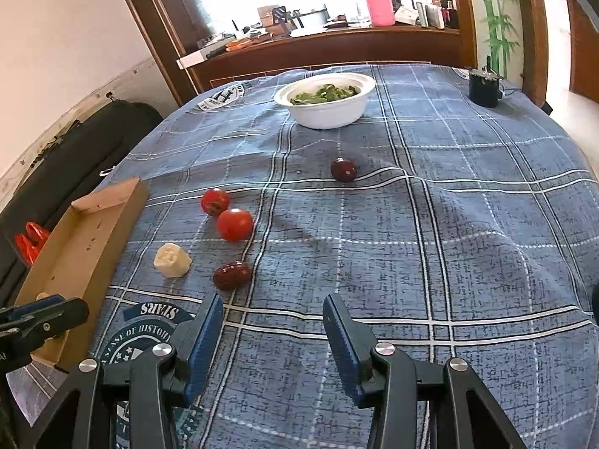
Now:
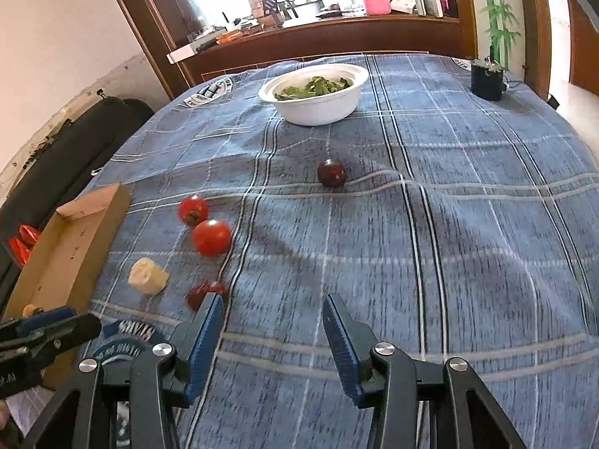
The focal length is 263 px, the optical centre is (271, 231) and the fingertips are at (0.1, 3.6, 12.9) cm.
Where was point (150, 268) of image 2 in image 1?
[176, 252]
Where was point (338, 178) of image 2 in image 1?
[349, 174]
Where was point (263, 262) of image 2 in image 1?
[283, 245]
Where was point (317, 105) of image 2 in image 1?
[328, 110]
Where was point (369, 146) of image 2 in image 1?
[376, 148]
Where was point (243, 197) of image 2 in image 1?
[262, 191]
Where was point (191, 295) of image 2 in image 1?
[216, 276]
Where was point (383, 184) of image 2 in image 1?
[389, 179]
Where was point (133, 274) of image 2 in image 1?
[159, 258]
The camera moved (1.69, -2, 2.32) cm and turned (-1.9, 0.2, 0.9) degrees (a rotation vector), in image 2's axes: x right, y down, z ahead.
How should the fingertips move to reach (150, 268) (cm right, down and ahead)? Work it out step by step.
In image 1: (176, 252)
Lens distortion: too large to triangulate
Depth by eye: about 21.4 cm
Right of the camera: about -10.7 cm
Down from the camera: about 3.2 cm
From the fingertips = (right, down, depth) - fingertips = (-10.7, 3.2, 21.4) - (0.1, 3.6, 12.9) = (-10.8, -0.4, 8.5) cm
Between the fingers? no
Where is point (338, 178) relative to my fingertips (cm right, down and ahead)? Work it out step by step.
In image 1: (349, 174)
Lens distortion: too large to triangulate
Depth by eye: about 23.0 cm
Right of the camera: about 6.1 cm
Down from the camera: about -4.9 cm
From the fingertips = (right, down, depth) - fingertips = (6.1, -4.9, 23.0) - (0.1, 3.6, 12.9) = (6.0, -8.5, 10.1) cm
Between the fingers? no
